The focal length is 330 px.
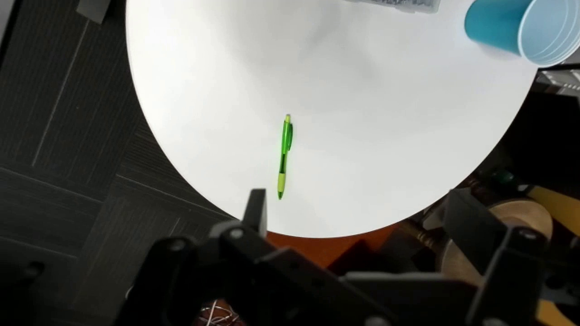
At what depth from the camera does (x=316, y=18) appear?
1.430ft

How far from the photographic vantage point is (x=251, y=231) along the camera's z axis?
11.8 centimetres

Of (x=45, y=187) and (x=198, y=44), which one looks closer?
(x=198, y=44)

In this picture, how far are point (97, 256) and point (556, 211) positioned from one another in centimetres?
173.0

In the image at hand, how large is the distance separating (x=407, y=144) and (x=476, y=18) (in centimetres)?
20.4

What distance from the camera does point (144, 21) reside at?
0.393 m

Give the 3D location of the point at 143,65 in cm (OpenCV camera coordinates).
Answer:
(-18.4, -12.2, 41.3)

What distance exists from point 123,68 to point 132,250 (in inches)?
28.93

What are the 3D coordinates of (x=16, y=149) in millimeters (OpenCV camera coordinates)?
(-878, -47, 1058)

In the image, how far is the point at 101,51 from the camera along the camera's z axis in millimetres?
1016

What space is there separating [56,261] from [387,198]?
1.318 metres

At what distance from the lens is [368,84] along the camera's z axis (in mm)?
493

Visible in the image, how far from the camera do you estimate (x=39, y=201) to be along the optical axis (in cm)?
115.2

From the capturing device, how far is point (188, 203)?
1.339m

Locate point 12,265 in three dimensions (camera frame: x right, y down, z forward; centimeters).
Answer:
(-105.2, 38.1, 125.3)

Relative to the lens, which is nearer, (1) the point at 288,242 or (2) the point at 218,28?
(2) the point at 218,28

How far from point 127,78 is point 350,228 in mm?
884

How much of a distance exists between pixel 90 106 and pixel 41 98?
13.1cm

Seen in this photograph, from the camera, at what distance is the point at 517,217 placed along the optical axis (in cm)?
93.1

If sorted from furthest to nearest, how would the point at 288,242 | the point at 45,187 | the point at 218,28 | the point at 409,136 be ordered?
the point at 288,242 → the point at 45,187 → the point at 409,136 → the point at 218,28

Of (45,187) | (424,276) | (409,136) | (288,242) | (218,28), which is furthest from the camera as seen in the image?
(288,242)

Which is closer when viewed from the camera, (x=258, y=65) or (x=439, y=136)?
(x=258, y=65)

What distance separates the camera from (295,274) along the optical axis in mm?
88
